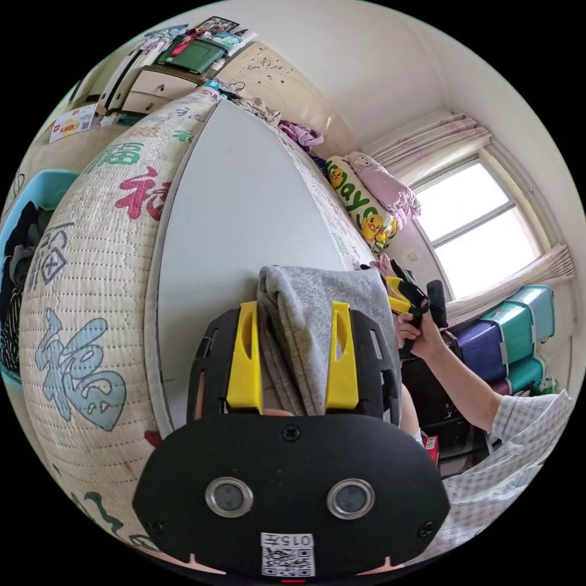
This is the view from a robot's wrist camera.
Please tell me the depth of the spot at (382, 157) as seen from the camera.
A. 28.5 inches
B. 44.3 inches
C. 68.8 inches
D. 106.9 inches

C

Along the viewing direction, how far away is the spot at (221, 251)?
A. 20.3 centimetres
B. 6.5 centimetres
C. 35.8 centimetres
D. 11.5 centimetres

A

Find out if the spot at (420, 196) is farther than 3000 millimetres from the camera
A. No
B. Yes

A

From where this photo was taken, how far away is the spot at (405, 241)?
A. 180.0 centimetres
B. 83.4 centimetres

A

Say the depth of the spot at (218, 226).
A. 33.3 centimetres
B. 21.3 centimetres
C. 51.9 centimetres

B

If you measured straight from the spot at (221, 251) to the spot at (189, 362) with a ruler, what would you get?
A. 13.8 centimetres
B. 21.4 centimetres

A

